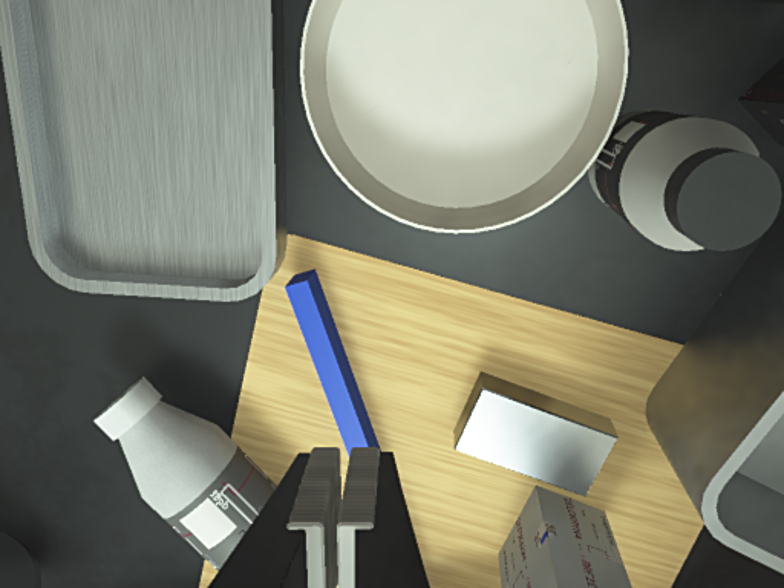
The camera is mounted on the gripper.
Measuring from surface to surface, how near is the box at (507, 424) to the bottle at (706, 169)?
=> 95 mm.
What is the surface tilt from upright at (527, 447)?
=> 90°.
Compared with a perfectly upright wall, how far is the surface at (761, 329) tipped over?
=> 0°.
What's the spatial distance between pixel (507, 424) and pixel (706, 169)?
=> 157 mm.
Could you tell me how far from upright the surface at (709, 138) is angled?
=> 26°.
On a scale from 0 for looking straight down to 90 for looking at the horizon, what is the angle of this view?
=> 19°.
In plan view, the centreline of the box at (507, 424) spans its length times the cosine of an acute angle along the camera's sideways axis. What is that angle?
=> 20°.
